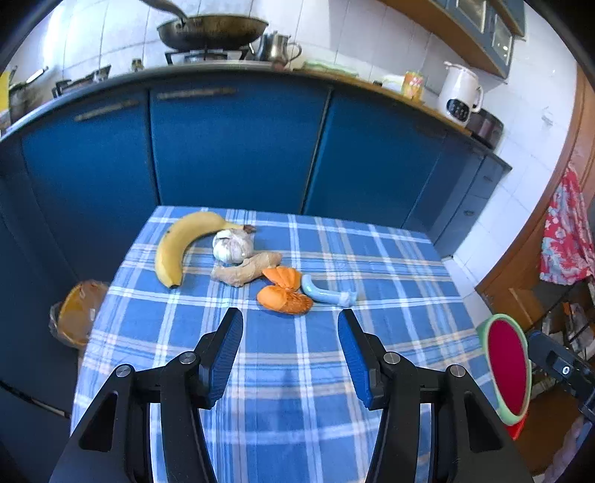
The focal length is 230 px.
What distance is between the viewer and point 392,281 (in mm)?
323

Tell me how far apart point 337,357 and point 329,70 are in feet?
3.086

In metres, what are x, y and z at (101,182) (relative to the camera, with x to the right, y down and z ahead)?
(-0.431, -0.162, 0.365)

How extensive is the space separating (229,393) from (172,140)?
0.456 meters

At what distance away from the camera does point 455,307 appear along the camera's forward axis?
0.307m

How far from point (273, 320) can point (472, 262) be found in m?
1.539

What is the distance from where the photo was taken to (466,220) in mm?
1051

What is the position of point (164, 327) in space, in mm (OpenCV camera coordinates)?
(-143, 82, 219)

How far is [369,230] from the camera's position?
16.16 inches

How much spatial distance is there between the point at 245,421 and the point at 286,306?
0.426 ft

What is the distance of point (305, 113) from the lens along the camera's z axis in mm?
434

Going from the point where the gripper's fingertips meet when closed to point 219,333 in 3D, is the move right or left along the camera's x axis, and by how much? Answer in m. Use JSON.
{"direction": "left", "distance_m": 0.032}

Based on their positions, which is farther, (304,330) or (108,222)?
(108,222)

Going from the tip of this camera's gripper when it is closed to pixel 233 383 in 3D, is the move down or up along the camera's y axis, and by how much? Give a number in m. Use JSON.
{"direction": "down", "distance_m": 0.092}

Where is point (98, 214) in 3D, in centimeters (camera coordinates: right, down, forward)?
(-47.9, -9.8, 41.2)

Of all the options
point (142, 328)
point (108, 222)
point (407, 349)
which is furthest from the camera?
point (108, 222)

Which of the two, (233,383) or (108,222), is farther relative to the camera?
(108,222)

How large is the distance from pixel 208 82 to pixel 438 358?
0.593 meters

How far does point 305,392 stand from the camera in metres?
0.199

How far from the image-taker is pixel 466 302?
1.069 metres

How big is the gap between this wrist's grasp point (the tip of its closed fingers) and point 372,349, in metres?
0.058

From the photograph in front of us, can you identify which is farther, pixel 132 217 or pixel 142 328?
pixel 132 217

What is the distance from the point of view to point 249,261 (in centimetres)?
28.4

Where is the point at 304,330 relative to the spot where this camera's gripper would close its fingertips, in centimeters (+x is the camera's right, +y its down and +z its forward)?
(1.3, 5.2, 12.0)

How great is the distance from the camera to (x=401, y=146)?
0.566 m

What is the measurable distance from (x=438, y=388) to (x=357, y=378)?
3.3cm

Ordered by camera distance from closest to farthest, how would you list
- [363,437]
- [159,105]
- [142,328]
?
[363,437] < [142,328] < [159,105]
